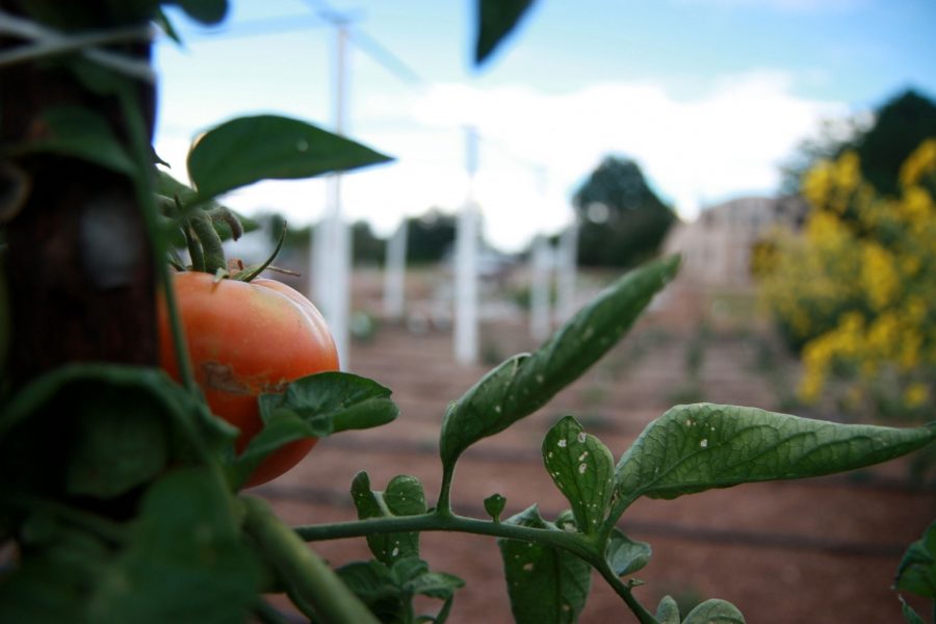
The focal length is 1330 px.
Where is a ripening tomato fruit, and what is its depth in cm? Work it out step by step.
Location: (247, 351)
Edge pixels: (207, 274), (301, 459)
Size in pixels = √((301 − 207)² + (459 − 274)²) = 208 px
Physical size ≈ 7.1 cm
Distance from the camera = focal length × physical size / size in pixels = 1330 × 7.1 / 208 = 45.4 cm
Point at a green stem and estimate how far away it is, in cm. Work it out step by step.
Location: (450, 525)
Edge pixels: (294, 527), (592, 544)
Size in pixels = √((592 − 294)² + (544 − 527)²) = 298 px
Physical size ≈ 10.2 cm
Distance from the camera = focal length × physical size / size in pixels = 1330 × 10.2 / 298 = 45.5 cm
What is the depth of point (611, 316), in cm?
37.4
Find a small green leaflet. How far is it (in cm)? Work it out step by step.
Location: (551, 362)
Edge pixels: (439, 451), (678, 260)
Size in pixels = √((678 − 439)² + (451 − 260)²) = 306 px
Physical size ≈ 9.1 cm
Distance from the camera = focal length × physical size / size in pixels = 1330 × 9.1 / 306 = 39.6 cm
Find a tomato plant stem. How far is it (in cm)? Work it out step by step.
Location: (156, 231)
Edge pixels: (125, 84), (200, 399)
Size in pixels = √((200 − 125)² + (399 − 84)²) = 324 px
Physical size ≈ 8.9 cm
Distance from the camera = focal length × physical size / size in pixels = 1330 × 8.9 / 324 = 36.5 cm
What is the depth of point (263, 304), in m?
0.468
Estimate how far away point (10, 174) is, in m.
0.361
